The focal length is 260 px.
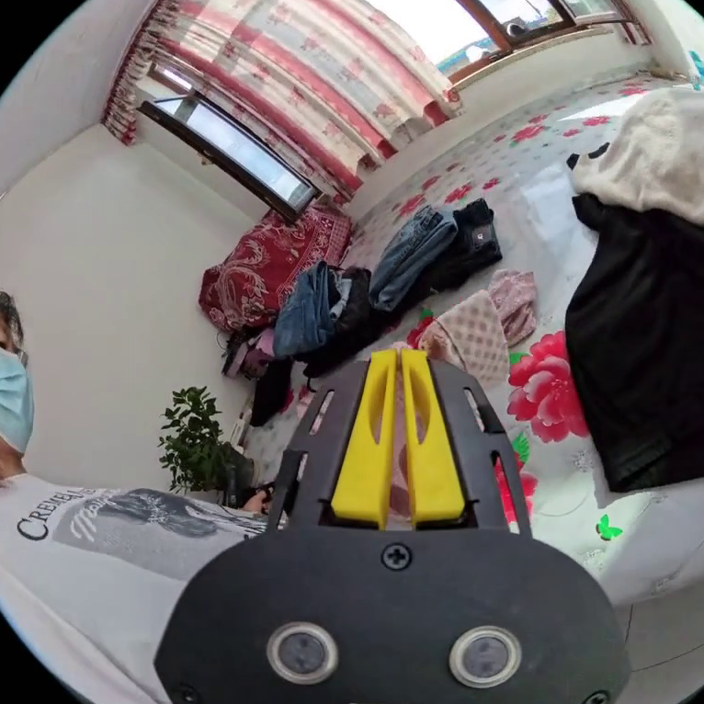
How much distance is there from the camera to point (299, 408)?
100.3 cm

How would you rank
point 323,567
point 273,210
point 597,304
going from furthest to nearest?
point 273,210, point 597,304, point 323,567

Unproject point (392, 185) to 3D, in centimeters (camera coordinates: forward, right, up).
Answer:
(154.2, 24.9, 114.3)

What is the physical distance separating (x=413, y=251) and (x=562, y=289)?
389 mm

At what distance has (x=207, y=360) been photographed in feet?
4.68

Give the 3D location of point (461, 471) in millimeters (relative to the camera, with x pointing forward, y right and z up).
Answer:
(62, 30, -33)

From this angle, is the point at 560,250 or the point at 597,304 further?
the point at 560,250

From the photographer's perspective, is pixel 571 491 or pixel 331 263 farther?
pixel 331 263

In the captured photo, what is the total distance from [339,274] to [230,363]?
82.9 cm

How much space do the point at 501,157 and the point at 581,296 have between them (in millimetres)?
978

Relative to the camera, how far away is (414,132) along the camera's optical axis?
47.49 inches

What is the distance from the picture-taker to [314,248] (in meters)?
1.58

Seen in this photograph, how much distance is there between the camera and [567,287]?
38.5 cm

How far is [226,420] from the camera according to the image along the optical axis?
1.40m

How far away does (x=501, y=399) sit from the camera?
1.313ft

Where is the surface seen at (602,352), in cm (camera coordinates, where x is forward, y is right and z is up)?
(26.8, 37.3, 0.2)

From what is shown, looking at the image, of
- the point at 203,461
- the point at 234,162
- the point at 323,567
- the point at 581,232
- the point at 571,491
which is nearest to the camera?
the point at 323,567

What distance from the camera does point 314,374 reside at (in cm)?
94.9

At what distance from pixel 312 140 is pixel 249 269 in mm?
941

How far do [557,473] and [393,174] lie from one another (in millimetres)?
1822

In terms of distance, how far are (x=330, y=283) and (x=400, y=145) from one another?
3.843 ft

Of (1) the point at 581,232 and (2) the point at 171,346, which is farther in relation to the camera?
(2) the point at 171,346

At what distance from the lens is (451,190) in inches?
40.44
